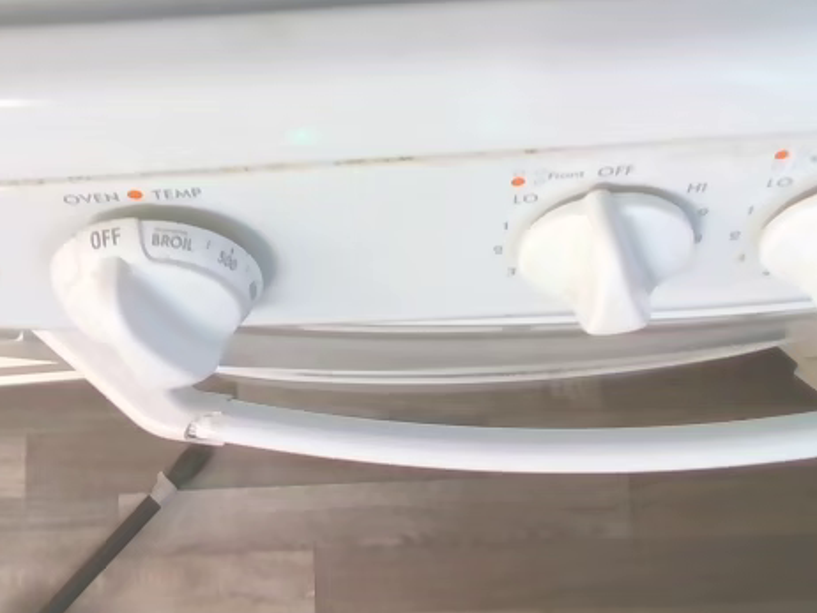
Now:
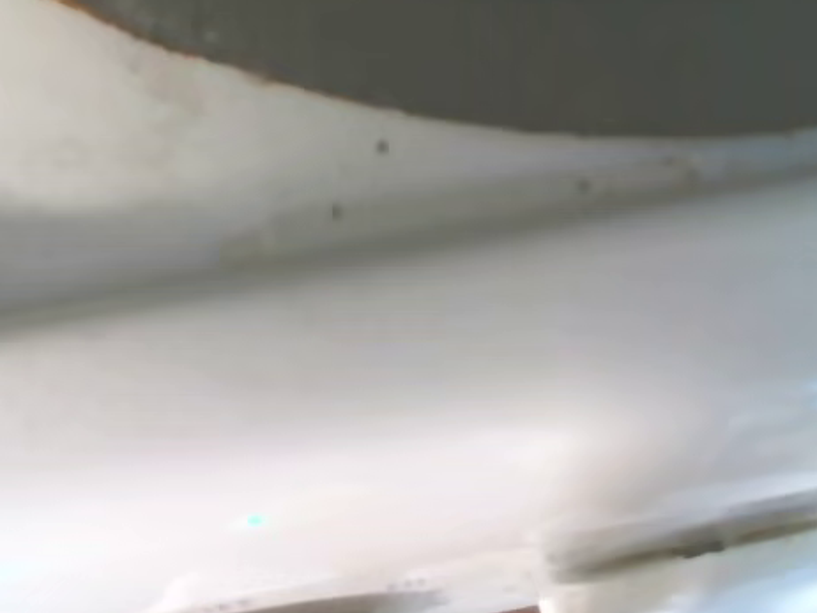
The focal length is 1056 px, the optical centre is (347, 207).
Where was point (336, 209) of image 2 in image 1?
out of view
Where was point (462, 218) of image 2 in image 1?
out of view
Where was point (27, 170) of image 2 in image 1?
out of view
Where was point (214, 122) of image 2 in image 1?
out of view
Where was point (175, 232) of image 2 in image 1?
out of view
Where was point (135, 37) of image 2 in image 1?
out of view
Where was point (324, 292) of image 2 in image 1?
out of view
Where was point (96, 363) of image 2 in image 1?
out of view
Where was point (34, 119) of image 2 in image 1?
out of view
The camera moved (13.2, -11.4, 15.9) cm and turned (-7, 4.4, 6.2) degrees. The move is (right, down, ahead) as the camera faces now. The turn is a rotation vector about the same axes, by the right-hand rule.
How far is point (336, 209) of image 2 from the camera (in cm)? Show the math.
Same point in image 1: out of view, so can't triangulate
Estimated depth: about 11.1 cm
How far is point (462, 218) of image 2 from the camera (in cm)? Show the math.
Same point in image 1: out of view, so can't triangulate
Estimated depth: about 11.1 cm
